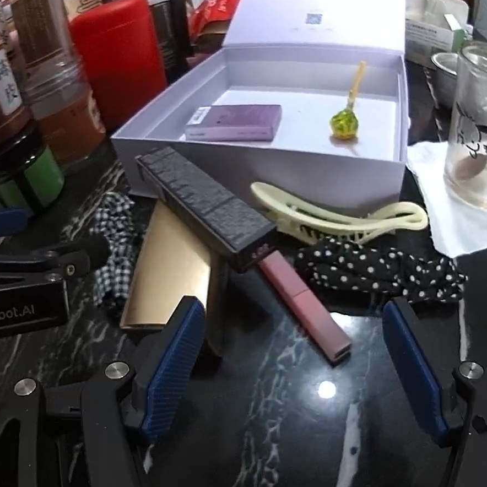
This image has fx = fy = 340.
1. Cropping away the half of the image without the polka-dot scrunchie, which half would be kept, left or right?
Right
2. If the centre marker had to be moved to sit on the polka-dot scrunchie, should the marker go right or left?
Right
